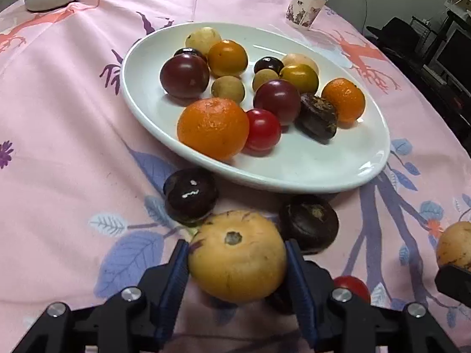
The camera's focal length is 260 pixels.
Query: Suppose someone pokes the wrinkled dark fruit located at [317, 117] so it slides left in the picture; does it go away from the centre or toward the centre of the frame?
Result: toward the centre
Query: Consider two statements: the large mandarin located at [213, 128] is to the right of the paper cup, and the large mandarin located at [213, 128] is to the left of the paper cup. Which statement fails, the second claim or the first claim?
Result: the first claim
Query: If a photographer sorted just the paper cup and the red tomato located at [262, 129] into near and far layers, would the red tomato located at [262, 129] go in the foreground or the background?
Result: the foreground
Query: If the photo were rotated 90 degrees clockwise, which would be further right: the dark glossy plum or the large mandarin located at [213, 128]?
Result: the large mandarin
Query: Which way in the image would the large mandarin located at [213, 128] need to slide to cover the paper cup, left or right?
Result: right
Query: Which edge of the photo, right or left, is the dark brown mangosteen-like fruit located at [308, 216] farther from?
Result: left
